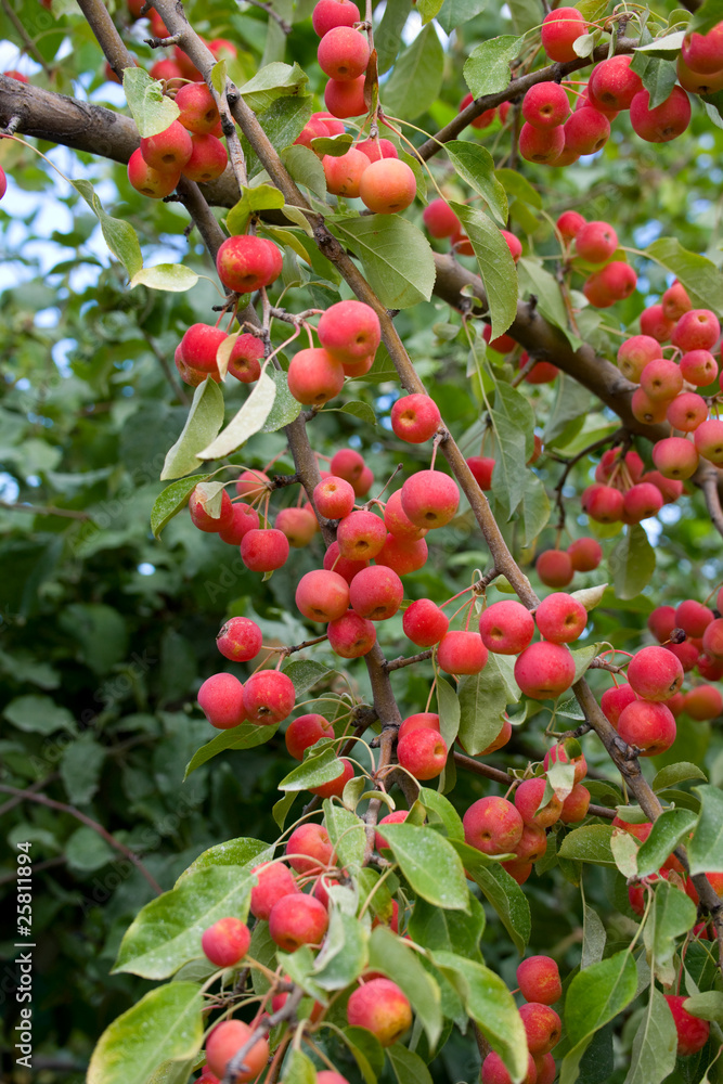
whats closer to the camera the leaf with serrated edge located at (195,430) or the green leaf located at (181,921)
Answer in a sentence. Of the leaf with serrated edge located at (195,430) and the green leaf located at (181,921), the one in front from the camera's view is the green leaf.
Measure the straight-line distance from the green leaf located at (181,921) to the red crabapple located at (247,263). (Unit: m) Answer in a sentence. The green leaf located at (181,921) and the red crabapple located at (247,263) are 0.244 m apart.
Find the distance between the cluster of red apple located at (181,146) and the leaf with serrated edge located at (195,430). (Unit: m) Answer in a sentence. The cluster of red apple located at (181,146) and the leaf with serrated edge located at (195,430) are 0.123 m apart.
